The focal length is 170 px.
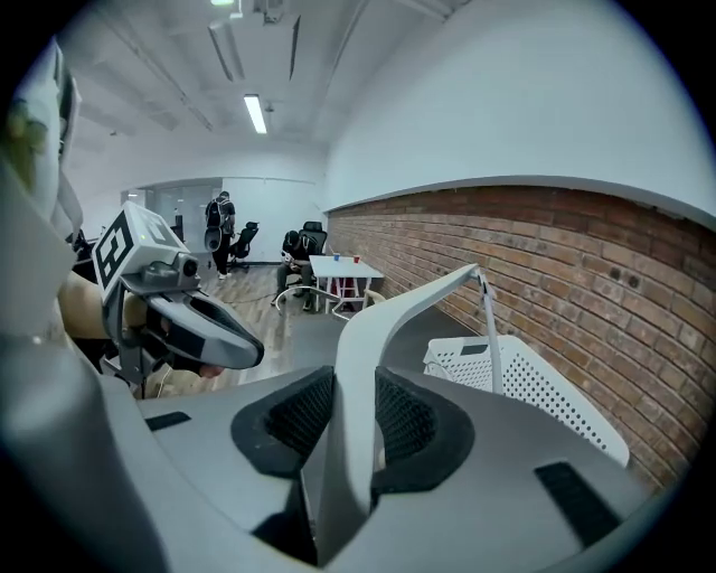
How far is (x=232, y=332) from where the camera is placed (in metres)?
0.120

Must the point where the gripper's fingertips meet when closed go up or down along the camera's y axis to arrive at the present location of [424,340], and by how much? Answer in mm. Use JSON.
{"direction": "down", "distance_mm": 175}

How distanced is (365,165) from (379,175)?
440 mm

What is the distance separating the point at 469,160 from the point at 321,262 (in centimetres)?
145.0

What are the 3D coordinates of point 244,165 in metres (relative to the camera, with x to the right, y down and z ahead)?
(-2.540, -2.720, 2.993)

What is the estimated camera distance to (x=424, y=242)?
104.1cm

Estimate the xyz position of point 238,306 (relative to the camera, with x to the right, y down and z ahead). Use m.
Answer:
(-1.599, 0.312, 2.048)

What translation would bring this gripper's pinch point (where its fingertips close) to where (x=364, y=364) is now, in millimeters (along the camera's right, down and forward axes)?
(13, 4, 5)

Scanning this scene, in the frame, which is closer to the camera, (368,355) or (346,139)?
(368,355)

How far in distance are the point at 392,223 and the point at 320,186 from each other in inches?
124.36

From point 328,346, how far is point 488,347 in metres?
0.460

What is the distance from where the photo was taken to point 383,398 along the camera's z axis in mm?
93

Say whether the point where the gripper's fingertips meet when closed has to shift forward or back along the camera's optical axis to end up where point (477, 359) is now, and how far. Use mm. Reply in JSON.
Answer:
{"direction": "forward", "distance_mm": 197}

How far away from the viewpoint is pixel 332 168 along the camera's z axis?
2963mm

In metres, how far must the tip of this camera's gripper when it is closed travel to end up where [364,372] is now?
0.016

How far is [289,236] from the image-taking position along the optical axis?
239.4 cm

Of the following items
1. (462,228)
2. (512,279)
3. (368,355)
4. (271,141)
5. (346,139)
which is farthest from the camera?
(271,141)

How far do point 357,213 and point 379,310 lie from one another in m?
2.228

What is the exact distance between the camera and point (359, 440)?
3.24 inches

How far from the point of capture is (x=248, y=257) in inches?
143.92

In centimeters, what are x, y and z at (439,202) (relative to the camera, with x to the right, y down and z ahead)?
(50.7, -49.3, 90.3)

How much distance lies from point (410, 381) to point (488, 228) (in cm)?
85.4

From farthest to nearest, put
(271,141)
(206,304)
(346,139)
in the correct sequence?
(271,141) > (346,139) > (206,304)

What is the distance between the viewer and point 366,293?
1.336 meters

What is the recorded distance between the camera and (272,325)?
1.804 meters

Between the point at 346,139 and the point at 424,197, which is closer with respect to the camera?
the point at 424,197

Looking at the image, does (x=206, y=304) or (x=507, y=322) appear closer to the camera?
(x=206, y=304)
